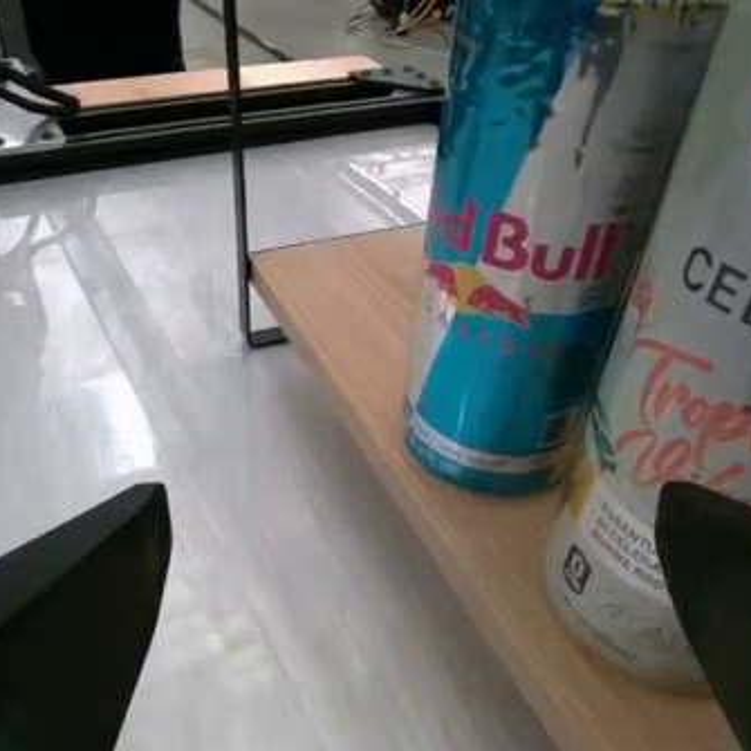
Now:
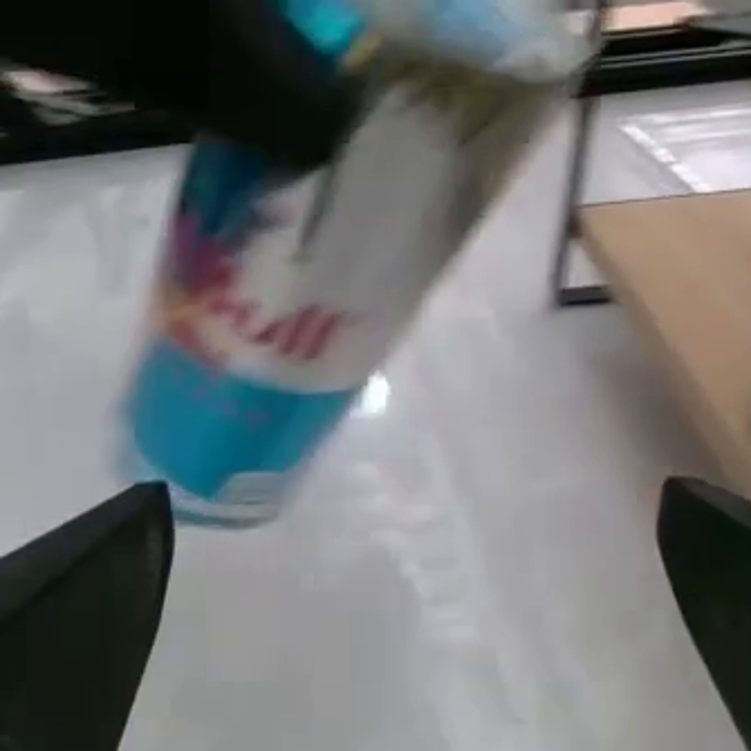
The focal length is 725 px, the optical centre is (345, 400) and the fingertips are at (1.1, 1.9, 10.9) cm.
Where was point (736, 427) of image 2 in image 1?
[387, 447]
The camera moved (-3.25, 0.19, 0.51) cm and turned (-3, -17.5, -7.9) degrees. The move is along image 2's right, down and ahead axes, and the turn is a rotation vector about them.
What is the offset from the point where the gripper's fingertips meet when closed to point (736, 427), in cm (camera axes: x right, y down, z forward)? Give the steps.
In image 1: (387, 447)
Lens distortion: small
Corrected for the turn = (387, 447) rotated by (3, 17.5, 7.9) degrees = (615, 432)
Shift in x = 615 - 736 = -121 px
Pixels from centre = 615 - 345 = 270 px
Depth = (focal length · move right - pixels from centre · move ahead) / shift = (725 · (-3.25) - 270 · 0.51) / (-121) = (-2356.25 - 137.7) / (-121) = -2493.95 / (-121) = 20.6 cm
Right of the camera = (x - centre x) · depth / focal length = (736 - 345) · 20.6 / 725 = 11.1 cm
Down from the camera = (y - centre y) · depth / focal length = (427 - 400) · 20.6 / 725 = 0.8 cm
Offset = (right, down, depth) - fingertips = (11.1, 0.8, 20.6) - (1.1, 1.9, 10.9) = (10.0, -1.1, 9.7) cm
Would the fingertips close on that exact spot? no
